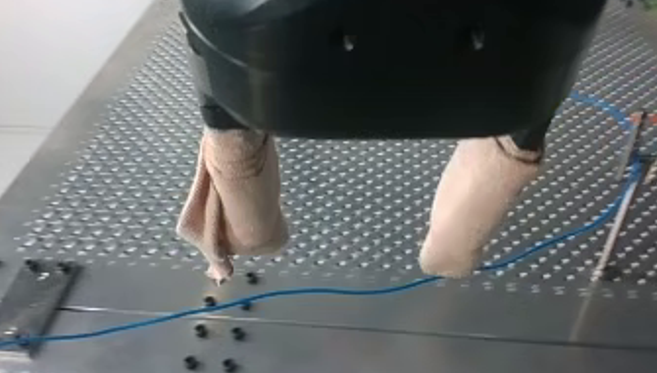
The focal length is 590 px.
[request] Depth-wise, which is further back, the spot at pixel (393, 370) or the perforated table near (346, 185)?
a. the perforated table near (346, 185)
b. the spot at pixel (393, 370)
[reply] a
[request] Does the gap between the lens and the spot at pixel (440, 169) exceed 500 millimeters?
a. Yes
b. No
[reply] a
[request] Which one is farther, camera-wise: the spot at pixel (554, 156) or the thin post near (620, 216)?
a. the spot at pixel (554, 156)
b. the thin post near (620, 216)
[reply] a
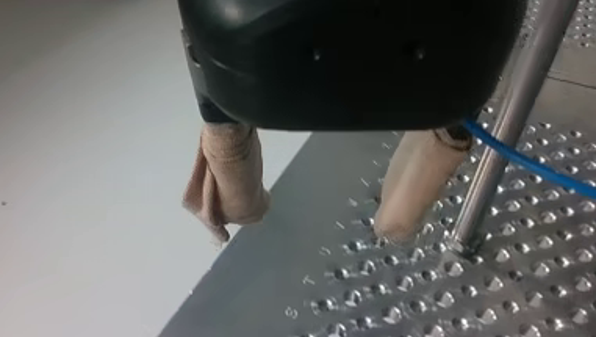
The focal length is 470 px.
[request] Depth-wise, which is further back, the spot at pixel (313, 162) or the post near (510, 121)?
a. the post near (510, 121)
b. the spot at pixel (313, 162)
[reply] b
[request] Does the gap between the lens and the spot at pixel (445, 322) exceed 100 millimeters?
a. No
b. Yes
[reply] b
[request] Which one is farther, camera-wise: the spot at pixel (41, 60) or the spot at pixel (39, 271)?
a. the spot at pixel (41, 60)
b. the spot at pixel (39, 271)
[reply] a
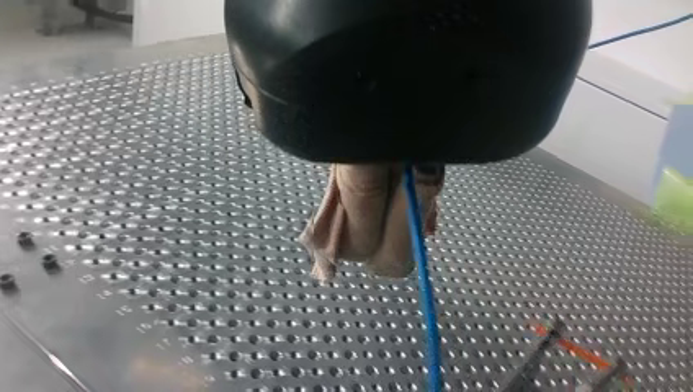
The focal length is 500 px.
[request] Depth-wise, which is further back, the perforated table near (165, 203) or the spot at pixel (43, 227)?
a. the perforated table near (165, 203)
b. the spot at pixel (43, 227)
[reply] a
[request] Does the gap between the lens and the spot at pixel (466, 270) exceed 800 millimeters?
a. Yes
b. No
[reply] b
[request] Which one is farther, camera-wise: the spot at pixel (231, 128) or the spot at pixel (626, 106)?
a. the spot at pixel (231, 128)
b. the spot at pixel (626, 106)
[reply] b
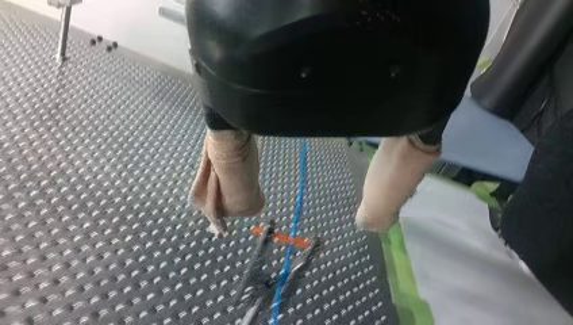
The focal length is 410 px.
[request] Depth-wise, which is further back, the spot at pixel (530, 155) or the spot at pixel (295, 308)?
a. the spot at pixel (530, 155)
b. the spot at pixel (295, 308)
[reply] a
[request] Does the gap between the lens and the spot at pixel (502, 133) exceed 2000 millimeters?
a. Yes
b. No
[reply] b
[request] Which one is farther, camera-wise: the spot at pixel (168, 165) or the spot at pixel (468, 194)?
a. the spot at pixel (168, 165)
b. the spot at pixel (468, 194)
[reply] b
